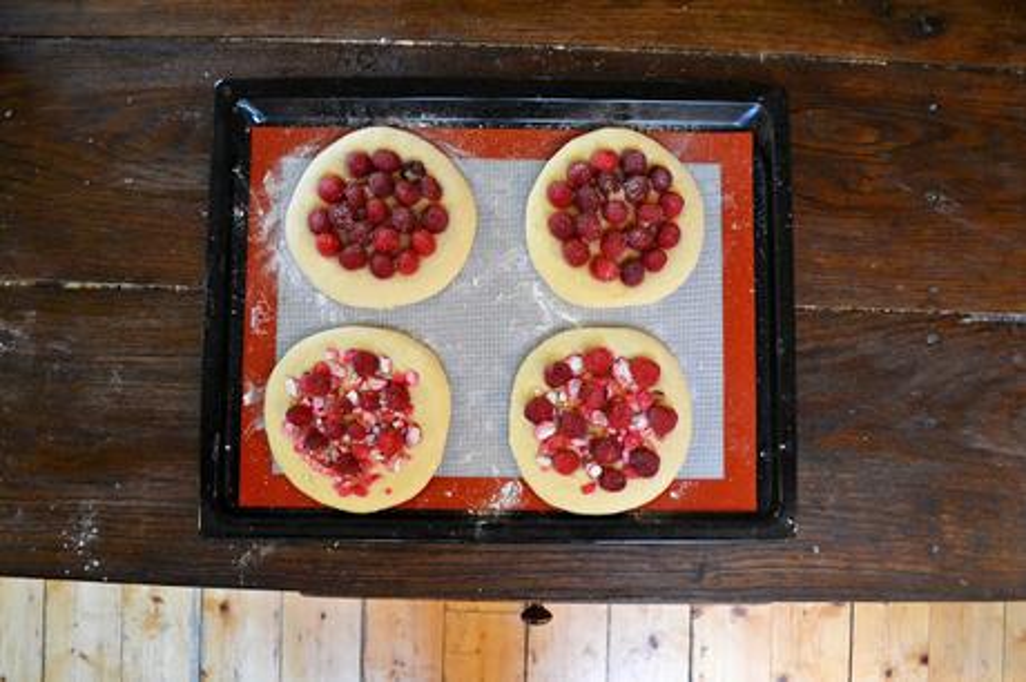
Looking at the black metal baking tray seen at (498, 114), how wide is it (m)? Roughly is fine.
0.5
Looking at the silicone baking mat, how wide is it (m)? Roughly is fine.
0.4
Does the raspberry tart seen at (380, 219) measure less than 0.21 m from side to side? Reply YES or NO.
YES
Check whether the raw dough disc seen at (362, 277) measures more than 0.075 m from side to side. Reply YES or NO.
YES
